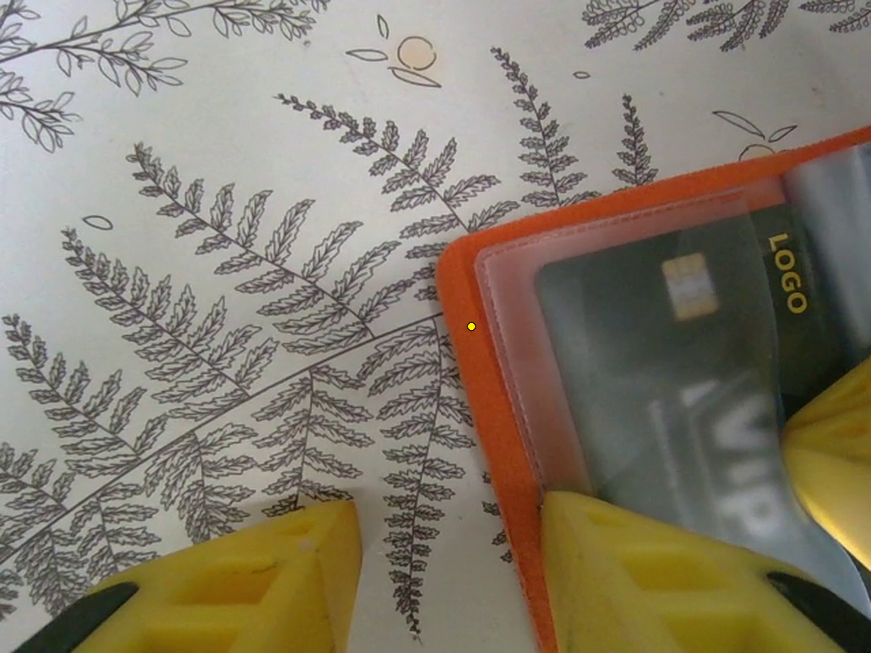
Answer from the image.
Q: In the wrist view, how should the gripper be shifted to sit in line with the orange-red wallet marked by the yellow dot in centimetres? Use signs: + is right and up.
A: (+0.4, +3.0)
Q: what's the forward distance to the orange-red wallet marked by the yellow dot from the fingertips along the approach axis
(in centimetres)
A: 1.7
